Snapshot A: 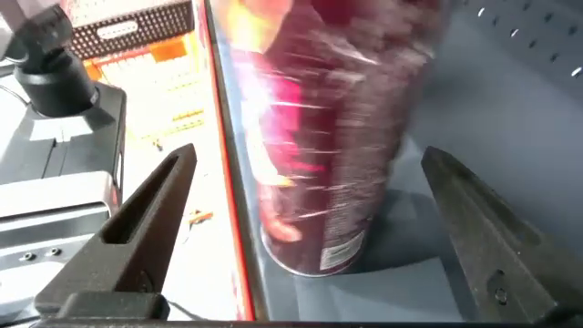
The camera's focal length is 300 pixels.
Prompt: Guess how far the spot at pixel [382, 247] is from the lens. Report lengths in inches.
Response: That's 7.8in.

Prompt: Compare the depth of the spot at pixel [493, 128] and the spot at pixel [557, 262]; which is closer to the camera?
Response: I'd say the spot at pixel [557, 262].

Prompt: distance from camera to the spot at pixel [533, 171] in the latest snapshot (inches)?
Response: Close to 9.0in.

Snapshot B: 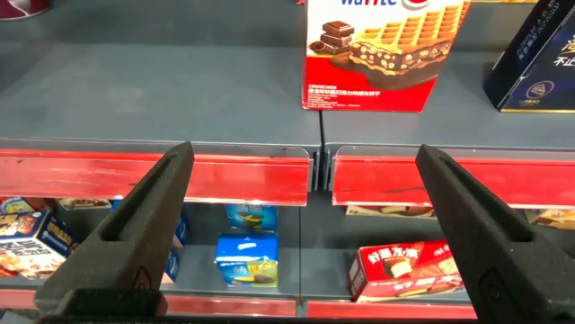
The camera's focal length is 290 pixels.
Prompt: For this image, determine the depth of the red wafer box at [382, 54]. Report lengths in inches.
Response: About 7.9in from the camera.

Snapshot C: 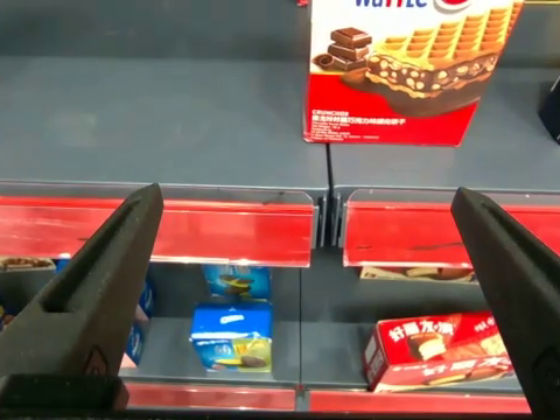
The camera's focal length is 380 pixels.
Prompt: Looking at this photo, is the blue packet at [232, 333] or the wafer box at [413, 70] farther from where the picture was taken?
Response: The blue packet is the farther one.

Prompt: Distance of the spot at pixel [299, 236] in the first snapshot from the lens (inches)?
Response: Maybe 5.4in.

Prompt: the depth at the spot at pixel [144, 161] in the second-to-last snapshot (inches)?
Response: The spot at pixel [144, 161] in the second-to-last snapshot sits about 8.5in away.

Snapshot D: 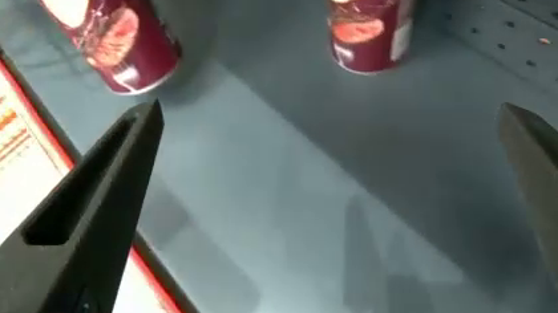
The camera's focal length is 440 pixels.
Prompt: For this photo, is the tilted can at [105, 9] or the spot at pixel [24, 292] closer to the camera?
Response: The spot at pixel [24, 292] is the nearer one.

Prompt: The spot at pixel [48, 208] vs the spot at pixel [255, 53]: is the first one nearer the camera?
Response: yep

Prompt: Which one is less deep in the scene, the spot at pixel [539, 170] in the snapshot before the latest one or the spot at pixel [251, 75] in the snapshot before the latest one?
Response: the spot at pixel [539, 170] in the snapshot before the latest one

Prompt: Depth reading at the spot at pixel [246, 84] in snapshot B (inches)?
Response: I'd estimate 10.5in.

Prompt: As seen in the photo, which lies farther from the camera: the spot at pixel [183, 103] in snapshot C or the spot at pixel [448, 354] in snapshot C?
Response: Farther: the spot at pixel [448, 354] in snapshot C

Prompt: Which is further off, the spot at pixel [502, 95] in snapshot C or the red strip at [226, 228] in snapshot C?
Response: The spot at pixel [502, 95] in snapshot C.

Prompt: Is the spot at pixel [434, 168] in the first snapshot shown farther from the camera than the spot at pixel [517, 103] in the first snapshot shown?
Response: nope

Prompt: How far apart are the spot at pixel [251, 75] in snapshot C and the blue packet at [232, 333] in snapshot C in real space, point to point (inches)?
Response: Around 11.7in.

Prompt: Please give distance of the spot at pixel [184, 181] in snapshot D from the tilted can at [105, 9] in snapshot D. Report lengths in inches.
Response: ~5.6in

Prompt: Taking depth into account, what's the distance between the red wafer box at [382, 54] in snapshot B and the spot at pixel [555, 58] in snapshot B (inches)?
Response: They're about 4.8in apart.

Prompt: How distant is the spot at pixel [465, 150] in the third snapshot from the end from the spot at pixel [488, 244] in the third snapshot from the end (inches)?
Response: Estimated: 6.3in.

